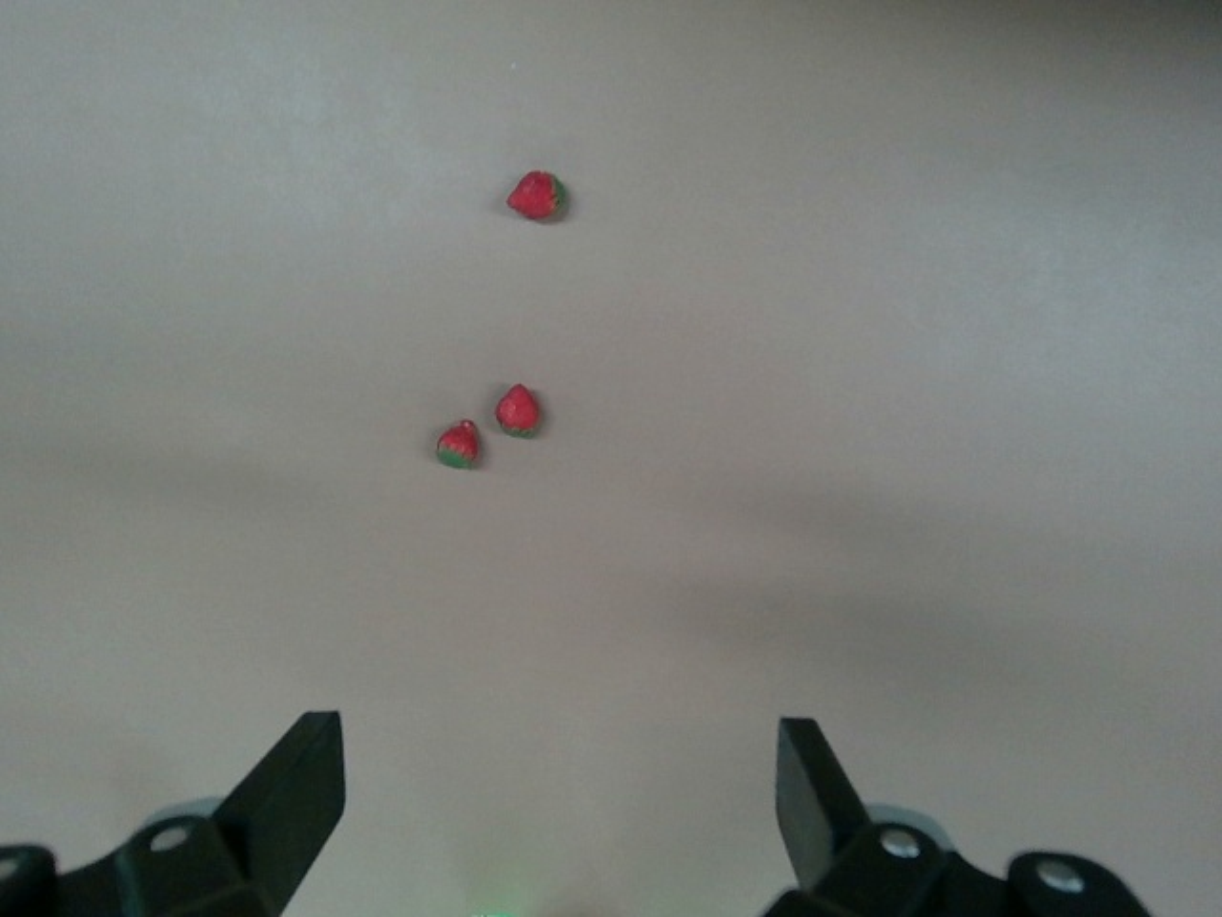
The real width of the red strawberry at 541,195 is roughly 3.2 centimetres.
